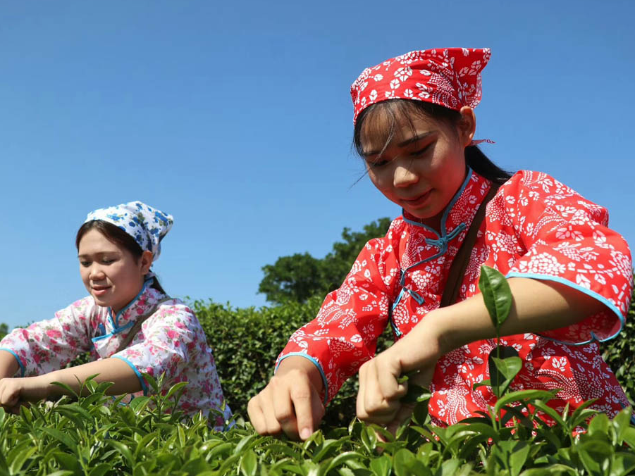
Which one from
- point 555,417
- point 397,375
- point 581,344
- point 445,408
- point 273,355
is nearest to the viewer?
point 555,417

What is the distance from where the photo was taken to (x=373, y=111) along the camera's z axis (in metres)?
2.04

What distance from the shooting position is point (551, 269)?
4.31 feet

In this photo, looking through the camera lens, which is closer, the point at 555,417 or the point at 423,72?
the point at 555,417

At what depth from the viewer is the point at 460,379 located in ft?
6.52

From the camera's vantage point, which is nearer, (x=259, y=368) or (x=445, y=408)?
(x=445, y=408)

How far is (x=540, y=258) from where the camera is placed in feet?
4.41

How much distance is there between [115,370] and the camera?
2.62m

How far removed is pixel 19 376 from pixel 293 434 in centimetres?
271

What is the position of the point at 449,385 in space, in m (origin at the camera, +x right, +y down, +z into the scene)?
(0.44, 0.49, 2.00)

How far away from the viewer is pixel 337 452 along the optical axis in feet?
3.82

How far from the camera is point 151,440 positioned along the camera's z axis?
3.89ft

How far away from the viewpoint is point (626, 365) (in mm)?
4858

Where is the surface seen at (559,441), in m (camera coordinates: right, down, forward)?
(0.40, 0.34, 1.02)

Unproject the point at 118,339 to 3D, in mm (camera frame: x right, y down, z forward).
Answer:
(-1207, 619, 3657)

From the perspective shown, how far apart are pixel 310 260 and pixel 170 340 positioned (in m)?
53.2

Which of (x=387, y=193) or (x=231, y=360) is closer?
(x=387, y=193)

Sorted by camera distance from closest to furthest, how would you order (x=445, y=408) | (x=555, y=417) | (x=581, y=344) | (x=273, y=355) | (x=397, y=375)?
(x=555, y=417), (x=397, y=375), (x=581, y=344), (x=445, y=408), (x=273, y=355)

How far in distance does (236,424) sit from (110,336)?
2361mm

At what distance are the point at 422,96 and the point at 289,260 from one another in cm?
5532

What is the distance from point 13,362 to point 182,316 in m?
0.99

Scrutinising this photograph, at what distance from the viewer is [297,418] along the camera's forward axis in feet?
4.58

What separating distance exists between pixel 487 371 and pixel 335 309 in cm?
54
